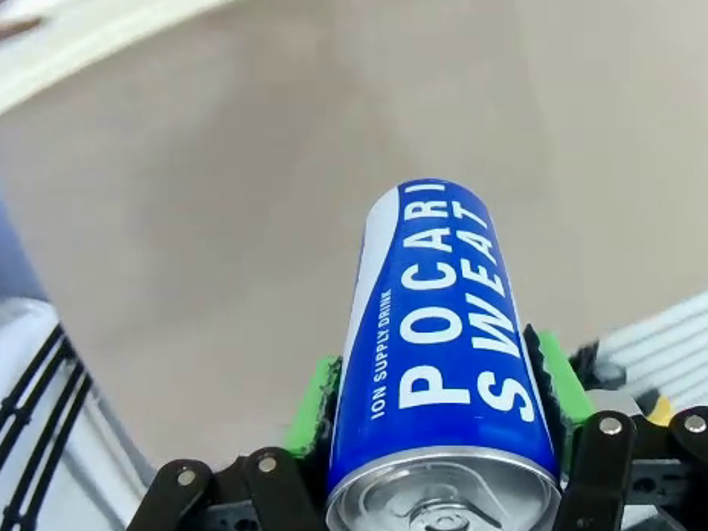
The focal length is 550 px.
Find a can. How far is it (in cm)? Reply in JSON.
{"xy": [441, 463], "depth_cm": 9.9}
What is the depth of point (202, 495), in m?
0.097
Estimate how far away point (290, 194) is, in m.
0.377
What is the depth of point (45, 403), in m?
0.884
